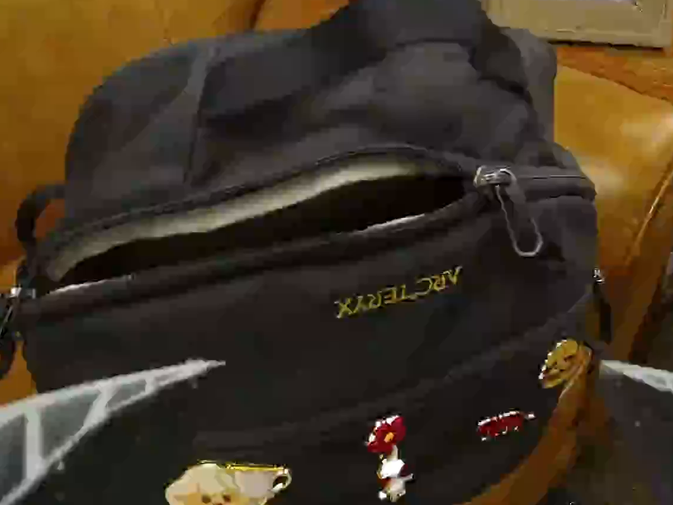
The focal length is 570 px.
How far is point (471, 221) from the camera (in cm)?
21.0
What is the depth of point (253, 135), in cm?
20.1
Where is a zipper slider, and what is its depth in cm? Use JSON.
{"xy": [496, 179], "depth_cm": 21.1}
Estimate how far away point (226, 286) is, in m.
0.187
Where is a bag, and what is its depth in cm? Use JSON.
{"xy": [344, 207], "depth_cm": 20.3}
